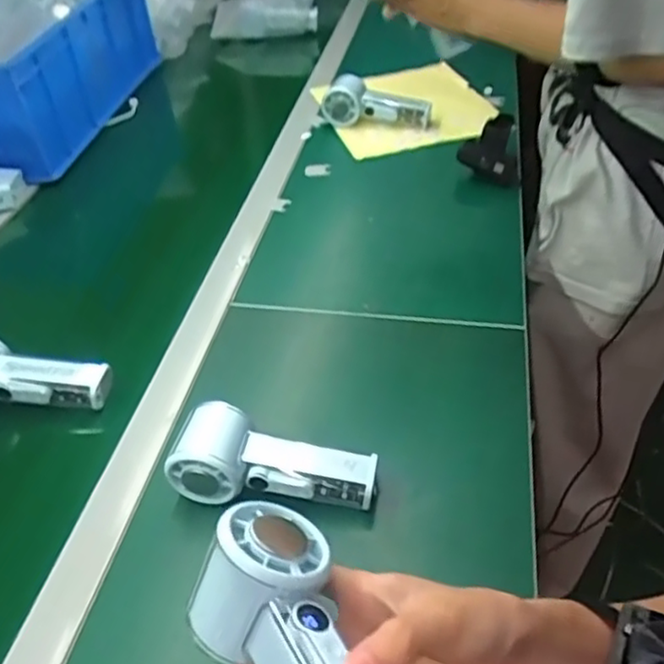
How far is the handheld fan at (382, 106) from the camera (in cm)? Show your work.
Endpoints: (320, 103), (431, 105)
Real size ≈ 15.8 cm
Apparent size = sqrt((431 - 320)^2 + (105 - 103)^2) = 111 px
Focal length ≈ 670 px
Depth = focal length * real size / apparent size = 670 * 15.8 / 111 = 95.4 cm
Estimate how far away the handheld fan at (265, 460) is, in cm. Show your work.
Endpoints: (177, 440), (370, 507)
Real size ≈ 15.6 cm
Apparent size = sqrt((370 - 177)^2 + (507 - 440)^2) = 204 px
Depth = focal length * real size / apparent size = 670 * 15.6 / 204 = 51.2 cm
